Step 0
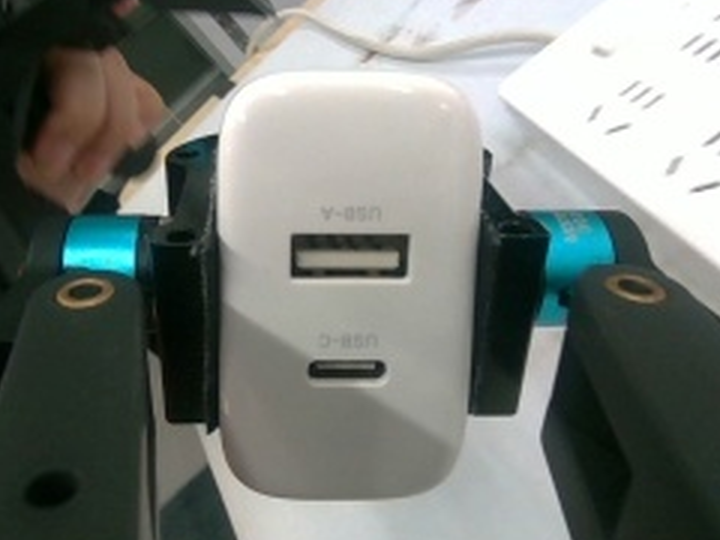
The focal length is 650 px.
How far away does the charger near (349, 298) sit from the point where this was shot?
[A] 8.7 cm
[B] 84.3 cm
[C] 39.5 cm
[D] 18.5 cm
A
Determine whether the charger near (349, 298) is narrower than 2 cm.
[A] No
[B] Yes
A
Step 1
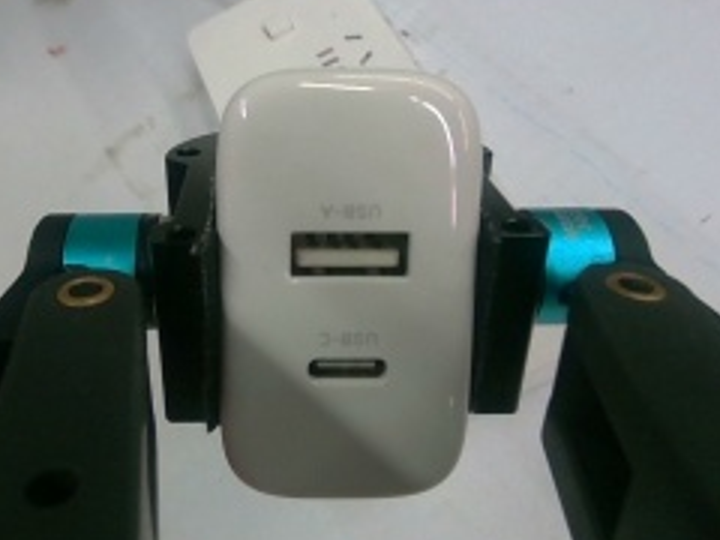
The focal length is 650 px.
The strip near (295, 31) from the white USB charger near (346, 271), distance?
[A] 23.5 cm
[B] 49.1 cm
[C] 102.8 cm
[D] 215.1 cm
A
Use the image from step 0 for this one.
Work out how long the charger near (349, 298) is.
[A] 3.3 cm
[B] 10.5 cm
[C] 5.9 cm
C
